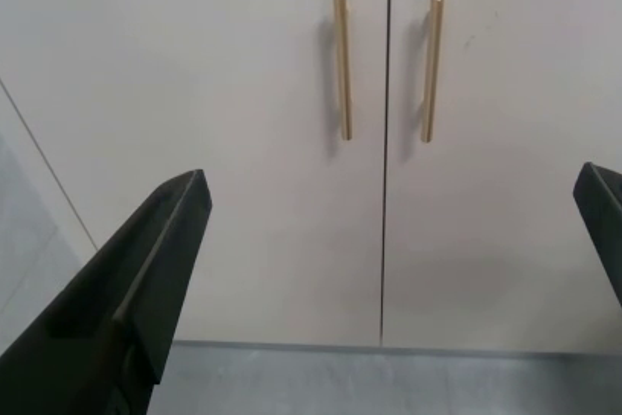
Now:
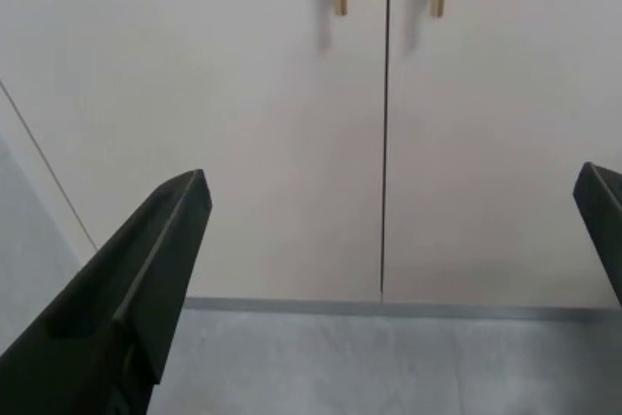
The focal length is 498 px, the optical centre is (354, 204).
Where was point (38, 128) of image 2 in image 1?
[83, 210]
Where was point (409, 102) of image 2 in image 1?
[404, 196]
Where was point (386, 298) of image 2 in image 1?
[384, 342]
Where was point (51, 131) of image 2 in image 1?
[93, 212]
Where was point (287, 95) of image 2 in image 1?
[299, 189]
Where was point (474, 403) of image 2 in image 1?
out of view
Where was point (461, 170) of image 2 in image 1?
[450, 246]
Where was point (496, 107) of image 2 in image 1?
[479, 200]
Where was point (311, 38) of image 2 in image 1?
[321, 149]
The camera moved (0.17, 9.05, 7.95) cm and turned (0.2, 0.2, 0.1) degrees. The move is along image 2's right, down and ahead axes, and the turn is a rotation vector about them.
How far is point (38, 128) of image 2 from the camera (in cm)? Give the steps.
Match in image 1: (83, 210)
Lens distortion: small
Without the rotation = (83, 210) rotated by (-0.2, -0.2, -0.1) degrees = (81, 212)
Disparity in y = 212 − 128 = 84 px
Pixels from centre = 212 − 204 = 8 px
Depth = (focal length × move down − pixels from centre × move ahead) ÷ disparity = (498 × 9.05 − 8 × 7.95) ÷ 84 = (4506.9 − 63.6) ÷ 84 = 4443.3 ÷ 84 = 52.9 cm
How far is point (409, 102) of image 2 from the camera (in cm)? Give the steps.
Match in image 1: (404, 196)
Lens distortion: small
Without the rotation = (404, 196) rotated by (-0.2, -0.2, -0.1) degrees = (402, 198)
Disparity in y = 198 − 102 = 96 px
Pixels from centre = 198 − 204 = -6 px
Depth = (focal length × move down − pixels from centre × move ahead) ÷ disparity = (498 × 9.05 − (-6) × 7.95) ÷ 96 = (4506.9 − (-47.7)) ÷ 96 = 4554.6 ÷ 96 = 47.4 cm
